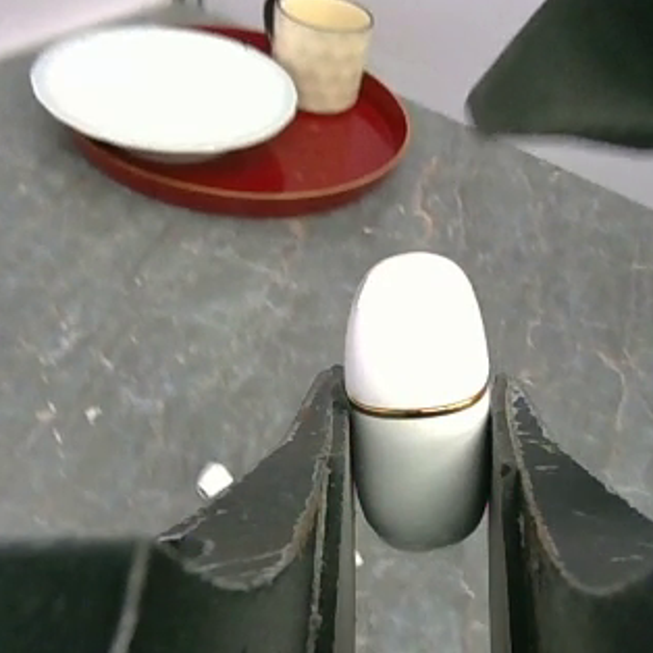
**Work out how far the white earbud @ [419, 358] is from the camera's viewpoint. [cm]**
12.1

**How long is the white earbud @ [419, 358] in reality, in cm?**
4.8

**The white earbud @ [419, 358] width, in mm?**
21

